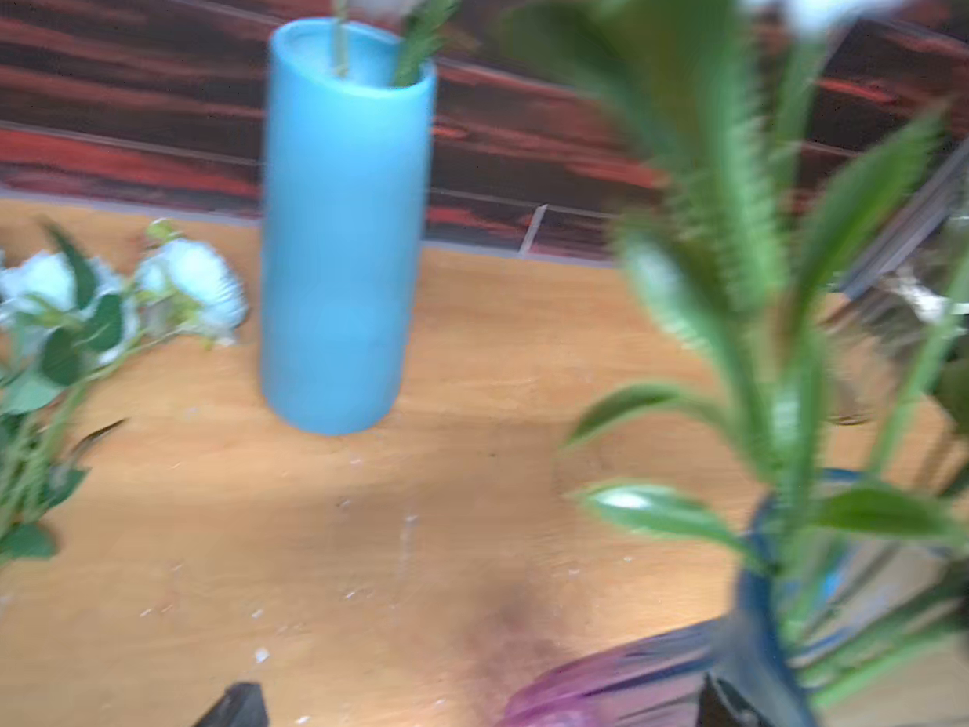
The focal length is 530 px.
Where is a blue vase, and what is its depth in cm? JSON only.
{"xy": [348, 129], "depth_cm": 22.9}
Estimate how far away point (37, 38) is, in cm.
36.4
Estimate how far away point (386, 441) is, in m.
0.375
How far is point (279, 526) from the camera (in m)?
0.319
